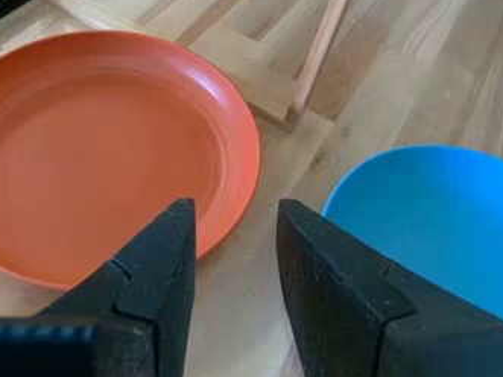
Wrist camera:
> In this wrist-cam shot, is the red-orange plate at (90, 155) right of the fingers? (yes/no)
No.
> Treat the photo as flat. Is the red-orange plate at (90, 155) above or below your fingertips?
In the photo, the red-orange plate at (90, 155) is above the fingertips.
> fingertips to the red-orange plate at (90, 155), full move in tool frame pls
Move the gripper 8.2 cm to the left, 6.8 cm down and 20.6 cm forward.
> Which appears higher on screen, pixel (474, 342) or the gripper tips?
In the camera image, the gripper tips appear higher than pixel (474, 342).
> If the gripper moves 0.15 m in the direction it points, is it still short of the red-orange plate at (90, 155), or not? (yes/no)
Yes.
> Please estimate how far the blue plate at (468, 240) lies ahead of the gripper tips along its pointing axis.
The blue plate at (468, 240) is 17.5 cm ahead.
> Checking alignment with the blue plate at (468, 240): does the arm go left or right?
Right!
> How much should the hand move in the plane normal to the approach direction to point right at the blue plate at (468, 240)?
To center the blue plate at (468, 240) on the tool axis, the gripper moves 16.2 cm to the right and 11.4 cm down.
